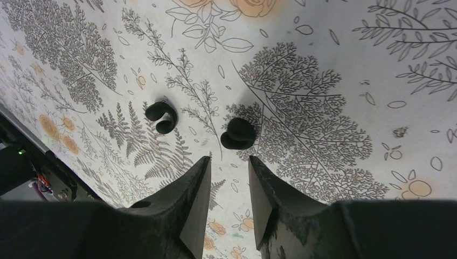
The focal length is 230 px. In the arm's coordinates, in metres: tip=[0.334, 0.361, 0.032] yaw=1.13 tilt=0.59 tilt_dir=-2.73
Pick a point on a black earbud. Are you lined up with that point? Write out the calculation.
Black earbud: pixel (156, 110)
Going straight down, the gripper lands at: (242, 145)
Gap right in the image ≈ -0.073 m
Gap up in the image ≈ 0.016 m
Image right, in the arm's axes = (cos(yaw), sin(yaw)) = (cos(1.13), sin(1.13)) = (0.427, 0.904)
Image up, in the arm's axes = (-sin(yaw), cos(yaw)) = (-0.904, 0.427)
Move = gap right × image right + gap up × image up = -0.073 × (0.427, 0.904) + 0.016 × (-0.904, 0.427) = (-0.046, -0.059) m
Goal = tip + move = (0.334, 0.361) + (-0.046, -0.059) = (0.288, 0.302) m
Distance to move = √((-0.046)² + (-0.059)²) = 0.075 m
Lined up (within 0.02 m)? 0.075 ≥ 0.02, so no
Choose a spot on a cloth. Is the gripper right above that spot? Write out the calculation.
Cloth: pixel (332, 70)
Going straight down, the gripper lands at: (242, 145)
Gap right in the image ≈ 0.049 m
Gap up in the image ≈ 0.057 m
Image right, in the arm's axes = (cos(yaw), sin(yaw)) = (cos(1.13), sin(1.13)) = (0.427, 0.904)
Image up, in the arm's axes = (-sin(yaw), cos(yaw)) = (-0.904, 0.427)
Move = gap right × image right + gap up × image up = 0.049 × (0.427, 0.904) + 0.057 × (-0.904, 0.427) = (-0.031, 0.069) m
Goal = tip + move = (0.334, 0.361) + (-0.031, 0.069) = (0.303, 0.430) m
Distance to move = √((-0.031)² + 0.069²) = 0.076 m
Lined up (within 0.02 m)? 0.076 ≥ 0.02, so no
